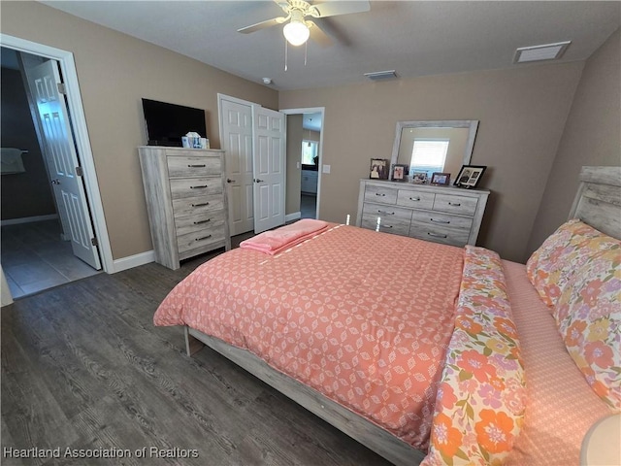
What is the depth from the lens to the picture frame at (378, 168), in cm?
342.0
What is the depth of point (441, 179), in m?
3.061
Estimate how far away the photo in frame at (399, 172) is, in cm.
333.0
